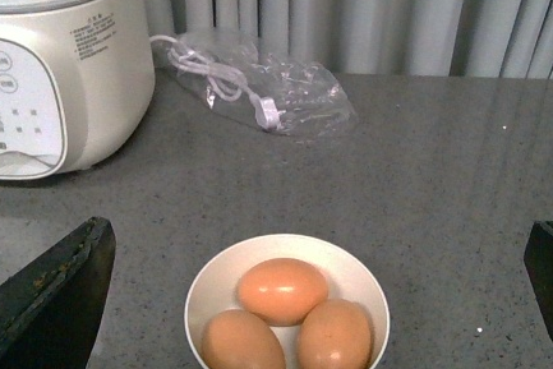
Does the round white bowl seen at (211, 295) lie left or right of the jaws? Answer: My answer: left.
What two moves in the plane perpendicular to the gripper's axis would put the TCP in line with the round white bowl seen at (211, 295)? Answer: The gripper should go 1.8 inches to the left and 7.3 inches down.
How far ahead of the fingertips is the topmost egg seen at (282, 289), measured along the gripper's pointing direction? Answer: I'd say 5.7 inches.
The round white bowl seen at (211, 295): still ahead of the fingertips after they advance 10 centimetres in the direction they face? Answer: yes
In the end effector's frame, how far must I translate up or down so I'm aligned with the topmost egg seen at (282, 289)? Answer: For the arm to point straight at the topmost egg seen at (282, 289), its up/down shift in the gripper's own frame is 7.0 inches down.
